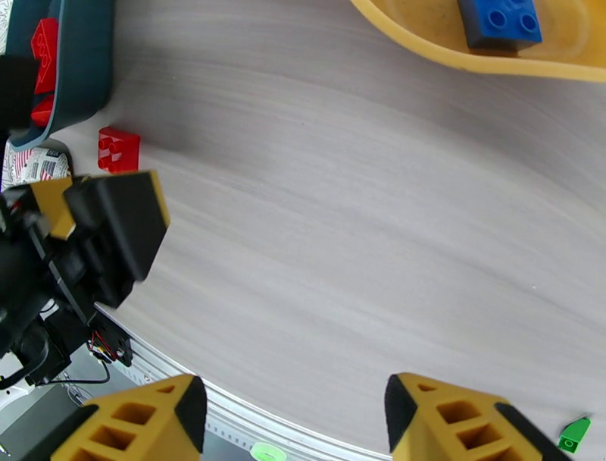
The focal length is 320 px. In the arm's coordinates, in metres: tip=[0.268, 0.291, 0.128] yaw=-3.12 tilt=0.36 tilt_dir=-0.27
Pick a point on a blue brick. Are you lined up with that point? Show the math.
Blue brick: pixel (497, 24)
Spot straight below the gripper: (368, 249)
Gap right in the picture ≈ 0.060 m
Gap up in the picture ≈ 0.127 m
Picture right, in the arm's axes = (cos(yaw), sin(yaw)) = (cos(-3.12), sin(-3.12)) = (-1.000, -0.022)
Picture up, in the arm's axes = (-sin(yaw), cos(yaw)) = (0.022, -1.000)
Move = gap right × picture right + gap up × picture up = 0.060 × (-1.000, -0.022) + 0.127 × (0.022, -1.000) = (-0.057, -0.128) m
Goal = tip + move = (0.268, 0.291) + (-0.057, -0.128) = (0.211, 0.163) m
Distance to move = √((-0.057)² + (-0.128)²) = 0.140 m
Lined up (within 0.02 m)? 0.140 ≥ 0.02, so no
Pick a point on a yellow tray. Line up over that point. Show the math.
Yellow tray: pixel (426, 26)
Spot straight below the gripper: (368, 249)
Gap right in the picture ≈ 0.029 m
Gap up in the picture ≈ 0.132 m
Picture right, in the arm's axes = (cos(yaw), sin(yaw)) = (cos(-3.12), sin(-3.12)) = (-1.000, -0.022)
Picture up, in the arm's axes = (-sin(yaw), cos(yaw)) = (0.022, -1.000)
Move = gap right × picture right + gap up × picture up = 0.029 × (-1.000, -0.022) + 0.132 × (0.022, -1.000) = (-0.026, -0.133) m
Goal = tip + move = (0.268, 0.291) + (-0.026, -0.133) = (0.242, 0.158) m
Distance to move = √((-0.026)² + (-0.133)²) = 0.136 m
Lined up before moving (within 0.02 m)? 0.136 ≥ 0.02, so no
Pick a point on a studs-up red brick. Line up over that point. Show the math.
Studs-up red brick: pixel (118, 146)
Spot straight below the gripper: (368, 249)
Gap right in the picture ≈ -0.185 m
Gap up in the picture ≈ 0.066 m
Picture right, in the arm's axes = (cos(yaw), sin(yaw)) = (cos(-3.12), sin(-3.12)) = (-1.000, -0.022)
Picture up, in the arm's axes = (-sin(yaw), cos(yaw)) = (0.022, -1.000)
Move = gap right × picture right + gap up × picture up = -0.185 × (-1.000, -0.022) + 0.066 × (0.022, -1.000) = (0.186, -0.062) m
Goal = tip + move = (0.268, 0.291) + (0.186, -0.062) = (0.454, 0.229) m
Distance to move = √(0.186² + (-0.062)²) = 0.196 m
Lined up before moving (within 0.02 m)? 0.196 ≥ 0.02, so no
